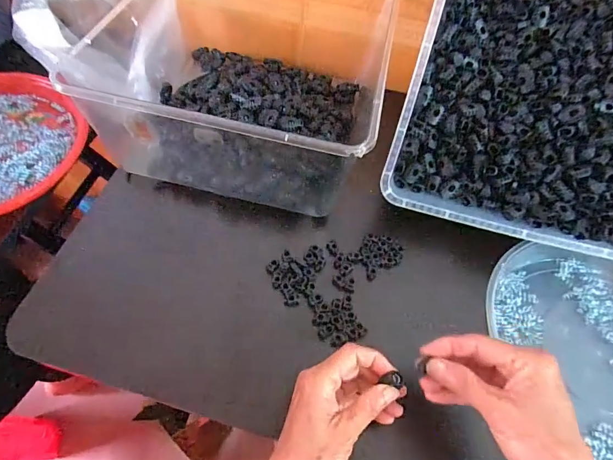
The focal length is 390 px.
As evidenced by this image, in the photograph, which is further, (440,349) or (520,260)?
(520,260)

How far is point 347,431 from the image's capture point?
0.955 feet

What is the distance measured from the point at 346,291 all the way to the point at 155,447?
2.925 ft

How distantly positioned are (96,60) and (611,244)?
0.641 meters

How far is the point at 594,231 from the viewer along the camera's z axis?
0.395m

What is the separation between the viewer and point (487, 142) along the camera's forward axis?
1.365ft

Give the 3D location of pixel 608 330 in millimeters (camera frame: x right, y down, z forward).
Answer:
(302, 100, 408)

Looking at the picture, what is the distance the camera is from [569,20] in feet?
1.390

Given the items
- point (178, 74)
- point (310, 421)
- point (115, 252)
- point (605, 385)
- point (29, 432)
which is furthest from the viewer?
point (29, 432)

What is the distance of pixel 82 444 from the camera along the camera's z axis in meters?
0.925

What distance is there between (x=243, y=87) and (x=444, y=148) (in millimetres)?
253

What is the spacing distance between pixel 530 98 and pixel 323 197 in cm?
23.8

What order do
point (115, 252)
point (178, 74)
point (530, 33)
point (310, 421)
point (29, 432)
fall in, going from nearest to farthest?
point (310, 421)
point (530, 33)
point (115, 252)
point (178, 74)
point (29, 432)

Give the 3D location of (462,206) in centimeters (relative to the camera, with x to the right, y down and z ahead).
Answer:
(16.5, -2.5, 42.3)

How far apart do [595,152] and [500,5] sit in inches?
7.33

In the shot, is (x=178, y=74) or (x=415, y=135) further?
(x=178, y=74)

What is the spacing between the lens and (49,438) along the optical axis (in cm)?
87.9

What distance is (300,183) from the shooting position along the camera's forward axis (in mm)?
434

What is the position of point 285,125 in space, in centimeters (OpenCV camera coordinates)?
(-2.5, -12.0, 44.0)

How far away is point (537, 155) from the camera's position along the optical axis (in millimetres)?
411

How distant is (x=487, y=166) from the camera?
1.379 ft

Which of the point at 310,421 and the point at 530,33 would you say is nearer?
the point at 310,421

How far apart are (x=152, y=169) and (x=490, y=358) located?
1.263 feet
